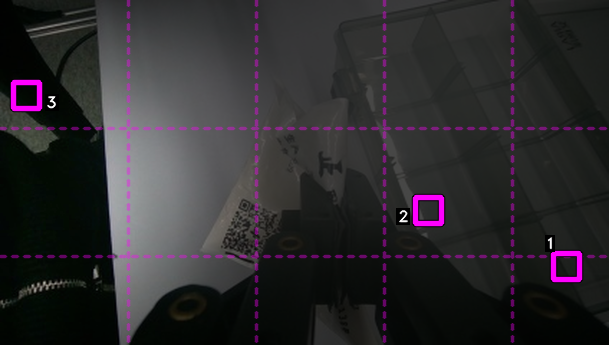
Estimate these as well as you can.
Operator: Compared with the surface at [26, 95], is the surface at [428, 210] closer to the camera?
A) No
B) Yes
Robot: B
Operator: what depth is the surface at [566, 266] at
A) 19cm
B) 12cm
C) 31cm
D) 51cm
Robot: A
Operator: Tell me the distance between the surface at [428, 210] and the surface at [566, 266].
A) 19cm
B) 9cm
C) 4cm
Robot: B
